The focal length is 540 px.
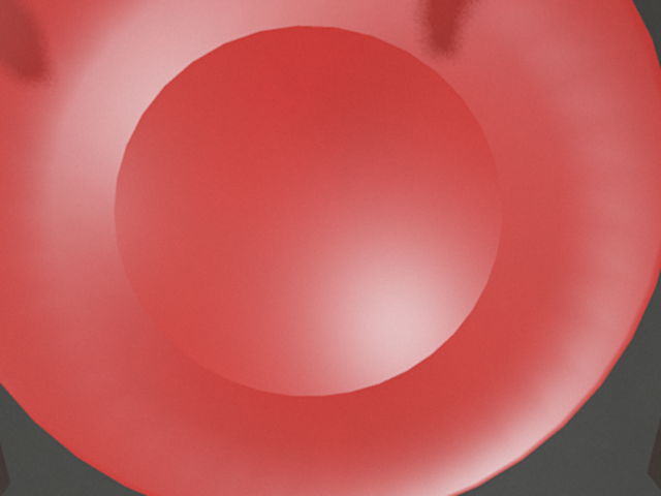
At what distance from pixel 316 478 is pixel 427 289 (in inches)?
3.46

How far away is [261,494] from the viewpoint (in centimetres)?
21.4

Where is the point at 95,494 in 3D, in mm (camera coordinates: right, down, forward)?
(-101, 105, 233)

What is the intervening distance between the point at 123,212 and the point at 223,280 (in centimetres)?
4.2

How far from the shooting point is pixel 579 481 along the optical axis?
0.791 ft

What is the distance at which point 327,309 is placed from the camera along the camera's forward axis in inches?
7.98

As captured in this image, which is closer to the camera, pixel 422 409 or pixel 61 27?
pixel 61 27

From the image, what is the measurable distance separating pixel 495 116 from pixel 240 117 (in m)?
0.084

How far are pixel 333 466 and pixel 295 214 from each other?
103 millimetres

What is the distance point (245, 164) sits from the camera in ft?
0.600

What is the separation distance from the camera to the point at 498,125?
0.591 ft

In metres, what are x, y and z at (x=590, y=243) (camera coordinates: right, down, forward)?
(0.089, -0.002, 0.187)

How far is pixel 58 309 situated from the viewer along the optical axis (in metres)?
0.189

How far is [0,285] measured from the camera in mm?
181

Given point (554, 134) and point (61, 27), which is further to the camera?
point (554, 134)

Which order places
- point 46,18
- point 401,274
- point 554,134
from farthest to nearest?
point 401,274 → point 554,134 → point 46,18

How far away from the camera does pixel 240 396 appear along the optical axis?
21.2 centimetres
